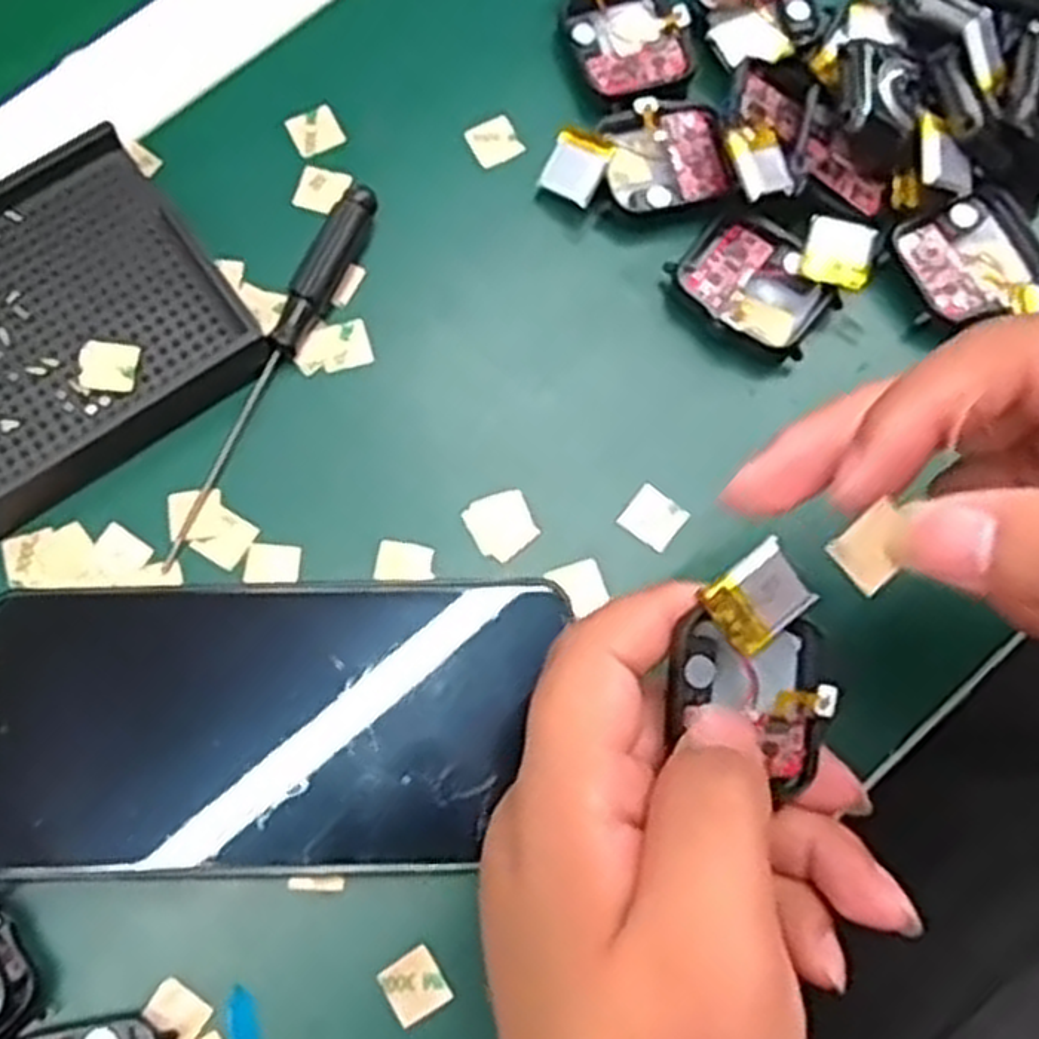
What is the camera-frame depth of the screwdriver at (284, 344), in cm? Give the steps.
Edges: (377, 198), (161, 565)
Physical span parallel to the image plane: about 12.8 cm
Apparent span = sqrt((377 - 161)^2 + (565 - 198)^2) = 426 px
Focal length: about 1120 px
Depth = focal length * physical span / apparent span = 1120 * 12.8 / 426 = 33.7 cm
